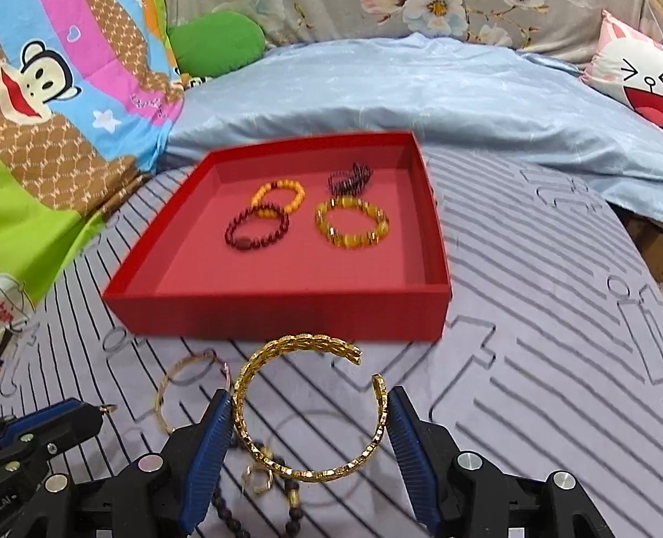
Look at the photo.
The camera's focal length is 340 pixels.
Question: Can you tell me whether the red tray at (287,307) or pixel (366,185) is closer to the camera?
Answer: The red tray at (287,307).

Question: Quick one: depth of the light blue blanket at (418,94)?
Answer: Roughly 0.513 metres.

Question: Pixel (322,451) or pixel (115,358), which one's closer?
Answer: Pixel (322,451).

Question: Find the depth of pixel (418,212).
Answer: Roughly 0.305 metres.

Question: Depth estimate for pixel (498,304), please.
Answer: Roughly 0.224 metres.

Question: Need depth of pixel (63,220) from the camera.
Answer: Roughly 0.375 metres.

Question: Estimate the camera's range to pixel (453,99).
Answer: Roughly 0.489 metres.

